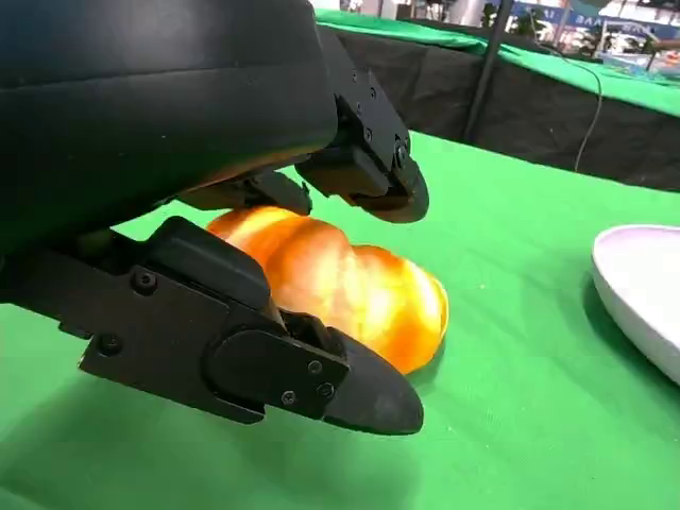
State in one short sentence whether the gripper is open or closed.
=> The gripper is open, with its fingers spread apart.
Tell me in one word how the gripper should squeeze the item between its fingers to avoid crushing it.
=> Gently
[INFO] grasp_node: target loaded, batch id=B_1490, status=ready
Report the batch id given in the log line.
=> B_1490
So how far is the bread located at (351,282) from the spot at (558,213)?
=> About 286 mm apart.
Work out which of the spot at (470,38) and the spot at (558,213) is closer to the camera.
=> I'd say the spot at (558,213).
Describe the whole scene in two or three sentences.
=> A black robotic gripper reaches over a shiny orange-brown item that looks like bread, resting on a green surface. Part of a white dish is visible at the right edge. Behind the table are dark draped panels and a blurry, cluttered background.
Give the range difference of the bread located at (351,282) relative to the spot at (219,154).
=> The gap is 73 mm.
